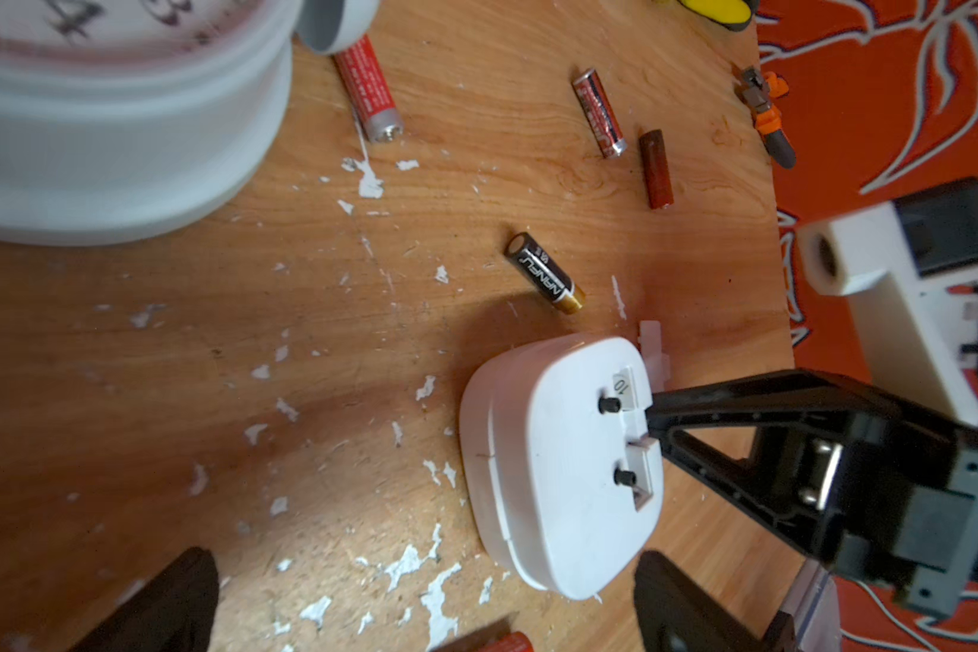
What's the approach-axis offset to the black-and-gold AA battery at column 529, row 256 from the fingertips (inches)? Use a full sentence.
The approach depth from the fingertips to the black-and-gold AA battery at column 529, row 256 is about 4.7 in.

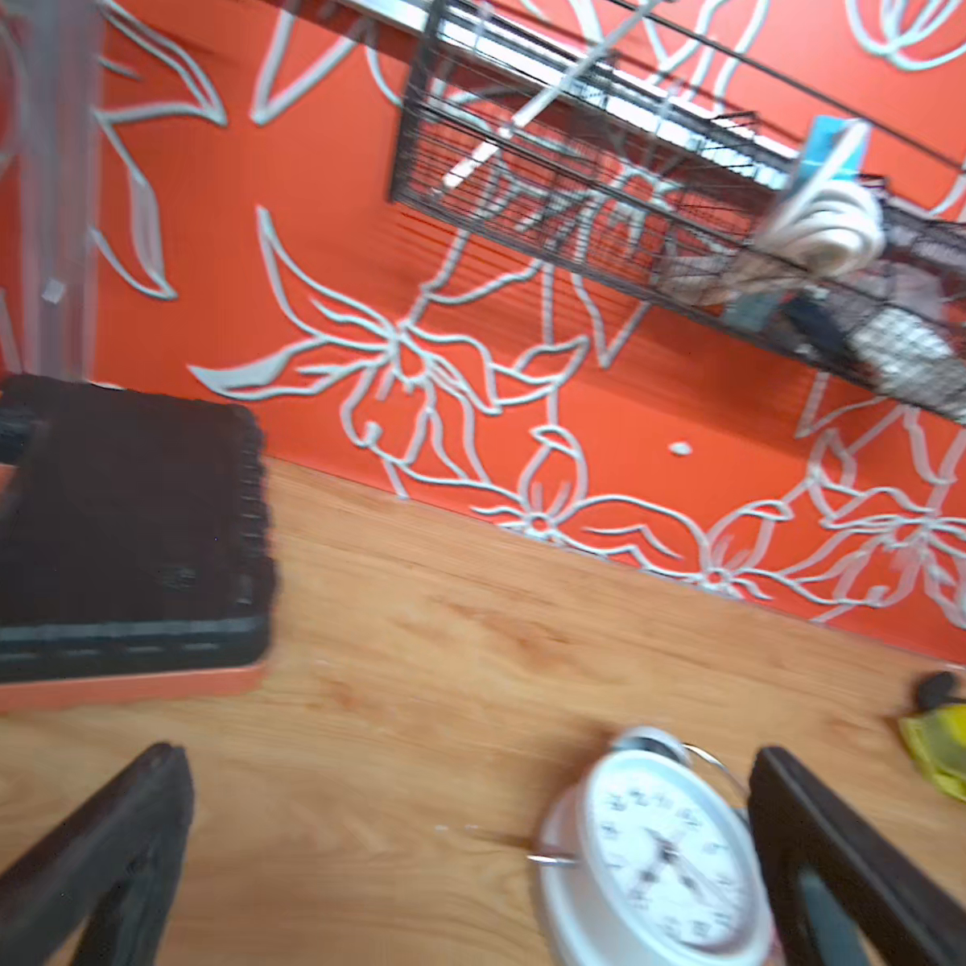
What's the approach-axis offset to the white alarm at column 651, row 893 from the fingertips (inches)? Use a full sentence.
The approach depth from the fingertips to the white alarm at column 651, row 893 is about 3.4 in.

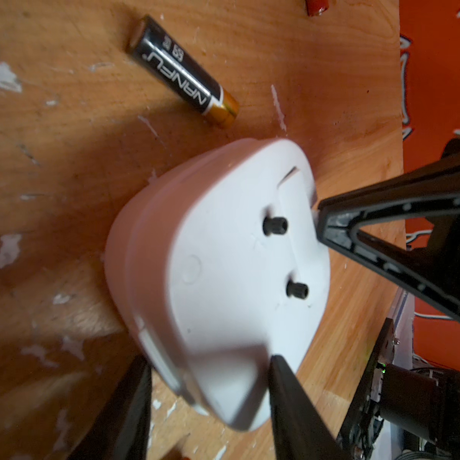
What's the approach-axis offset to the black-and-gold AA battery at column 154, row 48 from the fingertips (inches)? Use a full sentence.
The approach depth from the fingertips to the black-and-gold AA battery at column 154, row 48 is about 1.6 in.

